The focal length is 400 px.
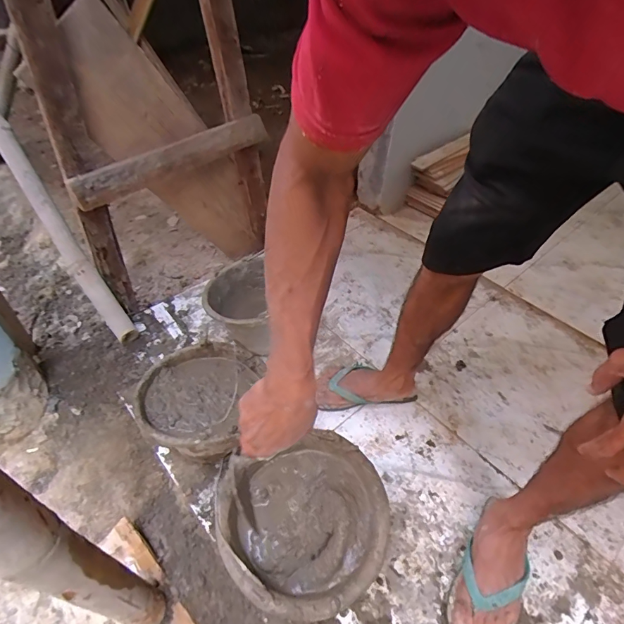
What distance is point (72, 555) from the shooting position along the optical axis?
0.394 m

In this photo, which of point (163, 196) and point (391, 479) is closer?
point (391, 479)

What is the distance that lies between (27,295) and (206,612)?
1.076 m

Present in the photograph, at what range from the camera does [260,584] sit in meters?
0.512

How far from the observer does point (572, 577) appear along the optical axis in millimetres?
674

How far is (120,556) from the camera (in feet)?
2.292

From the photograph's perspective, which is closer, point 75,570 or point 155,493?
point 75,570

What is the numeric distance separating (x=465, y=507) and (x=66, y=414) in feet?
2.776

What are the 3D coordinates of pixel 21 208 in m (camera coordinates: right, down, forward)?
(-1.101, -0.391, 1.529)

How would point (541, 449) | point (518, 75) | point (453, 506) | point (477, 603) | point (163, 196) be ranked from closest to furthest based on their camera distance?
point (518, 75), point (477, 603), point (453, 506), point (541, 449), point (163, 196)

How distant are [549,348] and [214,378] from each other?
82.4 cm

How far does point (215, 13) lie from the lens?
94.1 cm

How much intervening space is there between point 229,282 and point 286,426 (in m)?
0.597

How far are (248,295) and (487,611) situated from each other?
2.537ft

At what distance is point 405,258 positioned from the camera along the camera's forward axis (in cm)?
125.5

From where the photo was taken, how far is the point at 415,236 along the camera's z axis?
1.352 metres

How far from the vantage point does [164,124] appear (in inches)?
40.29

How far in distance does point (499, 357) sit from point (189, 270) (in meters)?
0.946

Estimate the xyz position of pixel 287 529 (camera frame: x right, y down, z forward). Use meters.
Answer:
(-0.037, 0.328, 0.607)

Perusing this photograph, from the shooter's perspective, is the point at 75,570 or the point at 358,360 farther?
the point at 358,360

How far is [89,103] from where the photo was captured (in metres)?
0.829

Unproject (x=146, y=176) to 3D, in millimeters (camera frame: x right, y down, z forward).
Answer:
(-378, -310, 922)

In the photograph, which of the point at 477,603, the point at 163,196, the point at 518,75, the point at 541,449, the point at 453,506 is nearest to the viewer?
the point at 518,75
